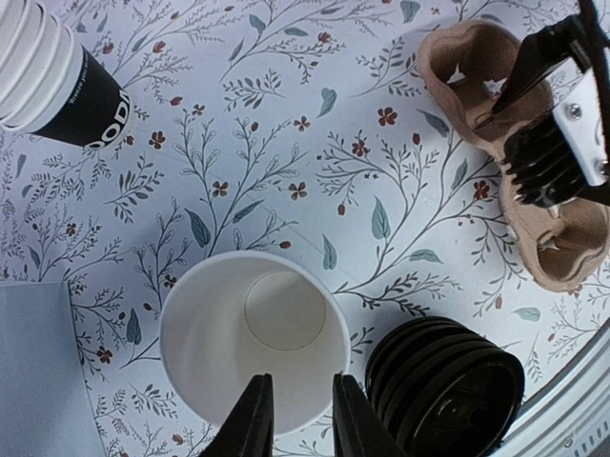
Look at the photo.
Say whether the cup @ (246,314) is less than 6 cm from the pincer tips. Return a boolean.
False
